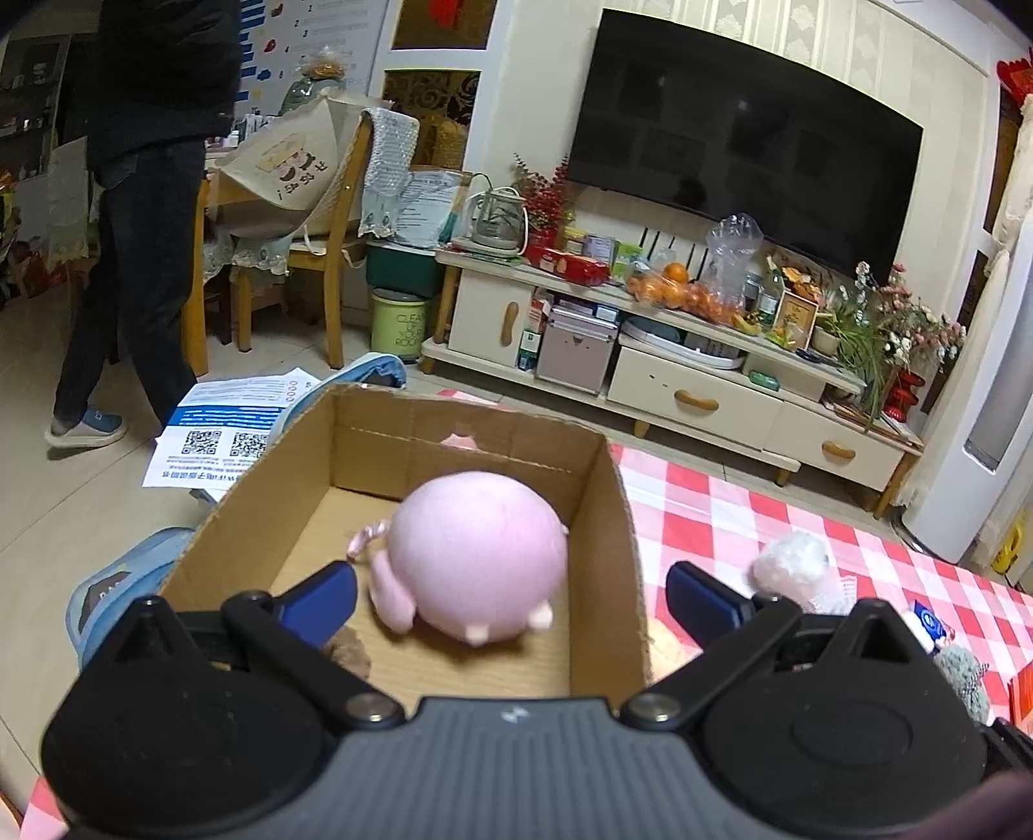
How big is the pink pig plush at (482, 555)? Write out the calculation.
Physical span ≈ 11.6 cm
Edges: (370, 582), (565, 536)
Span in the image = √((565 - 370)² + (582 - 536)²) = 200 px
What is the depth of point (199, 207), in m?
0.98
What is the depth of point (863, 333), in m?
1.17
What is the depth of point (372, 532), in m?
0.31
